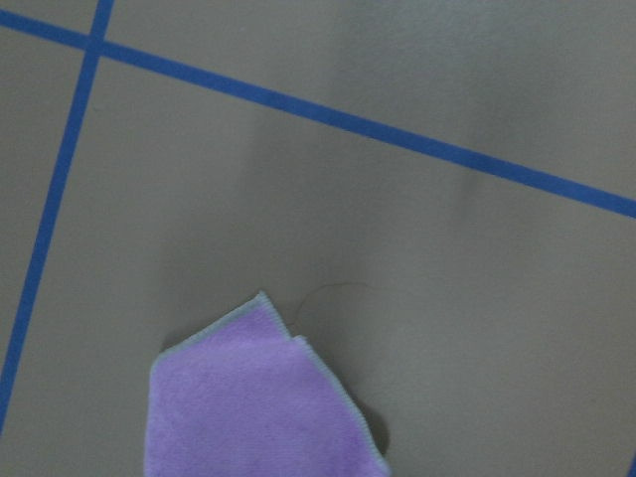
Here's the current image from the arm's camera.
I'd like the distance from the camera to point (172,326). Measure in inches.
11.7 in

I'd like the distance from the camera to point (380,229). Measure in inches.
11.1 in

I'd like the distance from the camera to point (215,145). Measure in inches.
11.3 in

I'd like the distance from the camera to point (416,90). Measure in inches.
10.8 in

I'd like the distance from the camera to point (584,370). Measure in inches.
10.9 in

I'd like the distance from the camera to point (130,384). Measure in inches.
12.0 in

